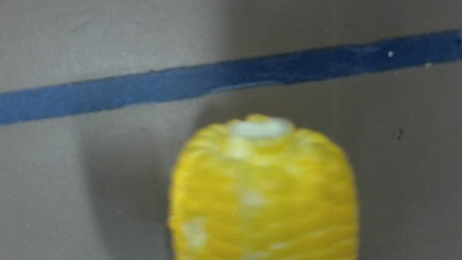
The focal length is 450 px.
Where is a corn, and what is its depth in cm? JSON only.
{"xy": [265, 225], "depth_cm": 11.0}
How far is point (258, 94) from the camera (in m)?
0.14
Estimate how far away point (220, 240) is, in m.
0.11
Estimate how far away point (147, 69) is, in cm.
13.8
